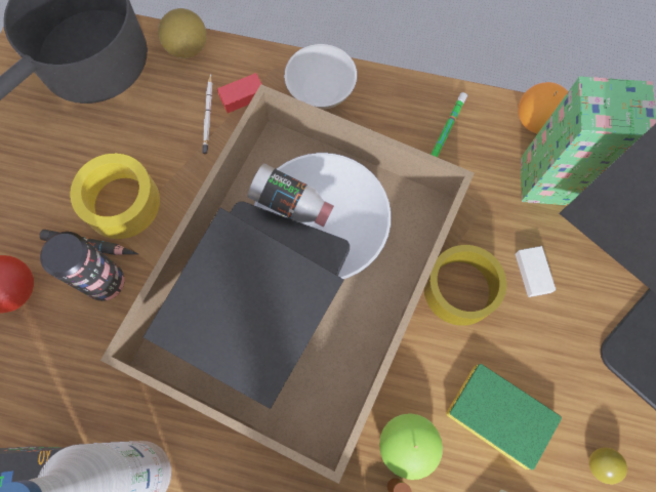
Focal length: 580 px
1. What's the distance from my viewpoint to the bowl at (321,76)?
Around 85.4 cm.
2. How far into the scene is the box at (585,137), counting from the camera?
Around 62.7 cm.
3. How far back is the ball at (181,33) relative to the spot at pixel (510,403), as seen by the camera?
Around 11.3 cm.
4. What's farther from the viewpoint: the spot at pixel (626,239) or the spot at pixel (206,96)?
The spot at pixel (206,96).
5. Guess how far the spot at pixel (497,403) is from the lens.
Around 69.7 cm.
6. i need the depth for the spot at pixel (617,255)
Around 69.3 cm.
